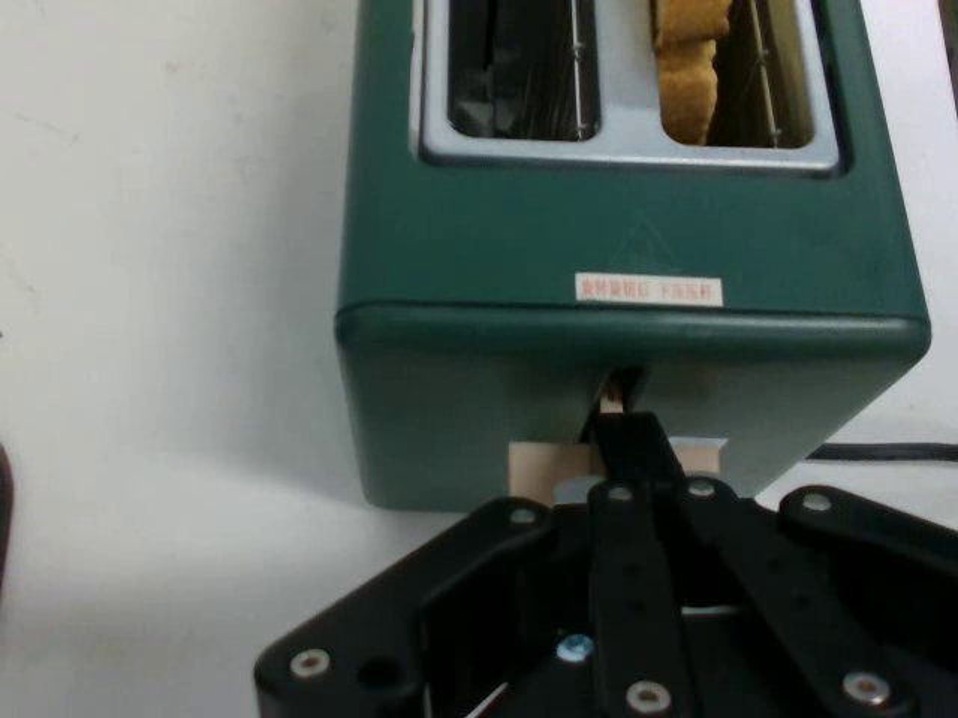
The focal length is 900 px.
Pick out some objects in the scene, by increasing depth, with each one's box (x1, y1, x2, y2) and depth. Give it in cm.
- green toaster: [335, 0, 931, 510]; 18.5 cm
- bread slice: [657, 40, 718, 145]; 20.8 cm

